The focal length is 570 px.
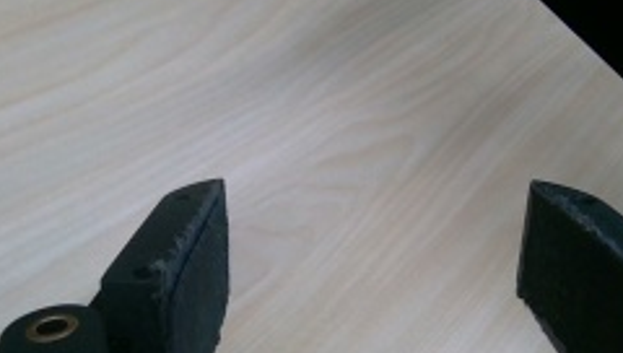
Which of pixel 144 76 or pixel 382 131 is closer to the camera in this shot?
pixel 144 76

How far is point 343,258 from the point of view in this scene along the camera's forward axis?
28.3 centimetres

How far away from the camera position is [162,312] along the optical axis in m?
0.069

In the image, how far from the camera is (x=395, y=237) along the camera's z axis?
0.980ft

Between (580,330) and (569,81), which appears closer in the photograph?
(580,330)

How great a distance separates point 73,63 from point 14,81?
1.15 inches

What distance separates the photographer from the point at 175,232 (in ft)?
0.263

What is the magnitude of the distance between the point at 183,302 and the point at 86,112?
8.92 inches

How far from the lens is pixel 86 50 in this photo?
0.294m

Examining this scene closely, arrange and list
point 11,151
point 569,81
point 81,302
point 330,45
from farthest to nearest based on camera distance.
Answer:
point 569,81 → point 330,45 → point 11,151 → point 81,302

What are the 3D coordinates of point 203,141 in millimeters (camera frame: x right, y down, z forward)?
(-55, -18, 290)

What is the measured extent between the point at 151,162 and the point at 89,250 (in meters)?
0.052

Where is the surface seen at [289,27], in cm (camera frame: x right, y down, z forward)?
(-1.3, -9.2, 35.0)

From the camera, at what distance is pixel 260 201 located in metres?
0.284

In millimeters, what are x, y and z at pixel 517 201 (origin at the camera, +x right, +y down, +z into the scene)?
(126, 15, 340)

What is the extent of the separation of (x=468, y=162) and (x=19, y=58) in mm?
252

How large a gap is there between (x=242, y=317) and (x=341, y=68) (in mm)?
168

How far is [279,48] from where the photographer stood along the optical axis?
33.8cm

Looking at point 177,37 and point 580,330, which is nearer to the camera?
point 580,330

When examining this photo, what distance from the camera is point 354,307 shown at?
10.68 inches

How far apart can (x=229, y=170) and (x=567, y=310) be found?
0.218 metres

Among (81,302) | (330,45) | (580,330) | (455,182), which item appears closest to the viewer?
(580,330)

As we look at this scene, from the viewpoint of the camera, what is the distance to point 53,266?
0.237 metres
